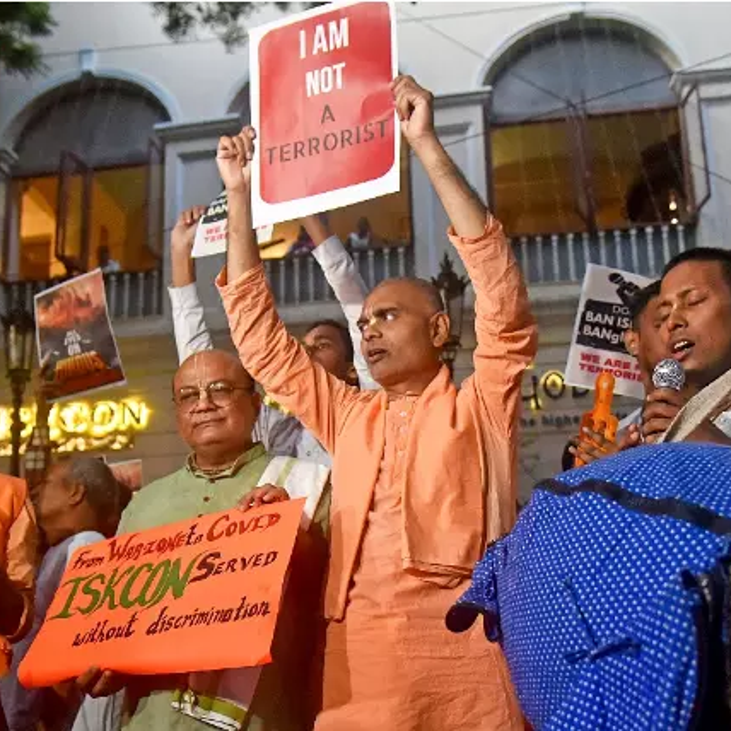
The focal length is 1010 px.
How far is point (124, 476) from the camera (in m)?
6.11
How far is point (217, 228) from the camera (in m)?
4.30
